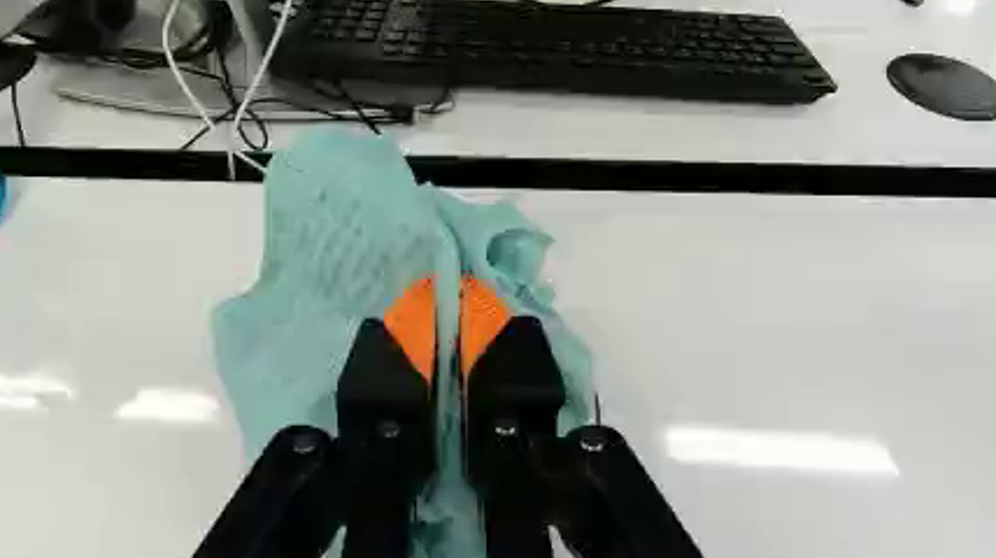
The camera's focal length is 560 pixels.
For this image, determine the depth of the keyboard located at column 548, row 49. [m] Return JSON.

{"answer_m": 0.447}

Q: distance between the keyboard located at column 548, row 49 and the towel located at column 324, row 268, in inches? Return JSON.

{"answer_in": 12.7}

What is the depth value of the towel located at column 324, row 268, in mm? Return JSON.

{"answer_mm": 190}

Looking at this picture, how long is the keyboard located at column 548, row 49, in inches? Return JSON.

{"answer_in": 16.8}

